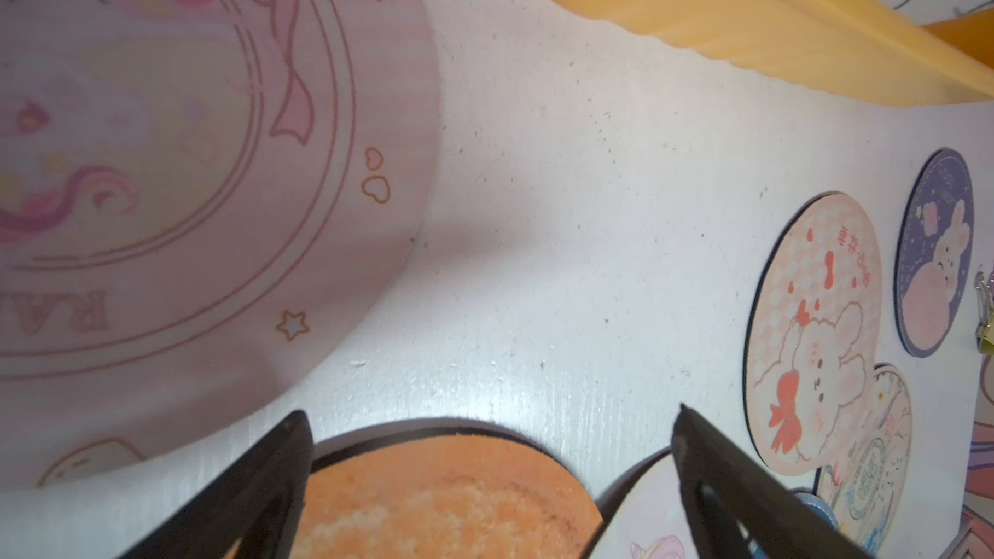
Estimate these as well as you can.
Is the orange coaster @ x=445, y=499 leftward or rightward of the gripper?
left
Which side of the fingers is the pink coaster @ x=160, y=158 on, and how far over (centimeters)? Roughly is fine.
8 left
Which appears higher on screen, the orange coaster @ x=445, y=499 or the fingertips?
the fingertips
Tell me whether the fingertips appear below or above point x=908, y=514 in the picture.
above
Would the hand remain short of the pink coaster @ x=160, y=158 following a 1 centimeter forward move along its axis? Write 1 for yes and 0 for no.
1
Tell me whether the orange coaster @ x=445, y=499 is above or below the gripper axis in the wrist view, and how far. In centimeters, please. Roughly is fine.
5 down
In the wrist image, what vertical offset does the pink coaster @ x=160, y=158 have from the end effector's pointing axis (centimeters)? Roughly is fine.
6 up
